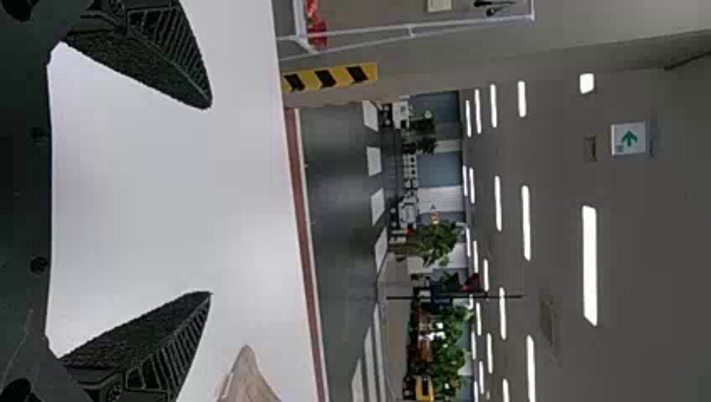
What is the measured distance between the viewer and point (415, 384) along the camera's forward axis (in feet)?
27.868

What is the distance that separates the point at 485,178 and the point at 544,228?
3642 millimetres

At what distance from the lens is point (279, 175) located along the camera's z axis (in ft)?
1.882

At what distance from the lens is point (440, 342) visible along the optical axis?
9648 millimetres

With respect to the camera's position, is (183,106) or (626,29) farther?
(626,29)

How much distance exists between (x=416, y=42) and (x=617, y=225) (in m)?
2.633

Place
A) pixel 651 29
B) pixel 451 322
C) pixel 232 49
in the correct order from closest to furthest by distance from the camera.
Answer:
pixel 232 49 → pixel 651 29 → pixel 451 322

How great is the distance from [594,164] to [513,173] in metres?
3.463

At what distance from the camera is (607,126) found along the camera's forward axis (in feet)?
10.863

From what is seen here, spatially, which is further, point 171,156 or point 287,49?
point 287,49

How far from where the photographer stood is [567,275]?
4548 mm

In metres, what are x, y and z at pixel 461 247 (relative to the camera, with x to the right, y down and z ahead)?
(2.791, 1.251, 9.531)

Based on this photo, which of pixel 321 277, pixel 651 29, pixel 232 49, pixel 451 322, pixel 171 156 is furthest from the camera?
pixel 451 322

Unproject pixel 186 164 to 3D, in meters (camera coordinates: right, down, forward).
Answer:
(-0.171, -0.035, 0.367)

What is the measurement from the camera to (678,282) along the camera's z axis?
2511 mm

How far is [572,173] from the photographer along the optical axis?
421.9cm

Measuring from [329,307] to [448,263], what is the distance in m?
6.285

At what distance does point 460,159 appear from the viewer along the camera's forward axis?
1000.1cm

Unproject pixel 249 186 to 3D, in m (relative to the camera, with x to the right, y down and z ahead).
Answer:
(-0.142, -0.017, 0.482)

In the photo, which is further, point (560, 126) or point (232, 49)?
point (560, 126)

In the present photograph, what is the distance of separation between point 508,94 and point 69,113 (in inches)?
304.44

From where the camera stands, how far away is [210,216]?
0.401 m

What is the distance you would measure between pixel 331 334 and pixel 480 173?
639.7 cm
